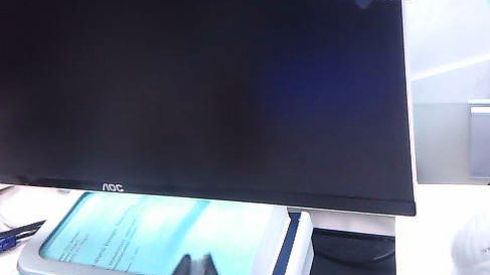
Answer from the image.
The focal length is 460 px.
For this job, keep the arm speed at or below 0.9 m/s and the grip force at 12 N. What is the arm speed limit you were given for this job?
The arm speed limit is 0.9 m/s.
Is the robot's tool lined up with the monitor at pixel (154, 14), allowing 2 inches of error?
no
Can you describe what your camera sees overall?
A large black screen fills most of the view, tilted slightly, with a pale surrounding area. Below it is a light-framed object with a teal and white face, and some dark cables are at the lower left. A blurry white shape sits at the right edge.
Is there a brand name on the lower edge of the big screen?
Yes, the lower edge of the screen has a brand name on it.
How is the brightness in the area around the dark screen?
Very bright and washed out.
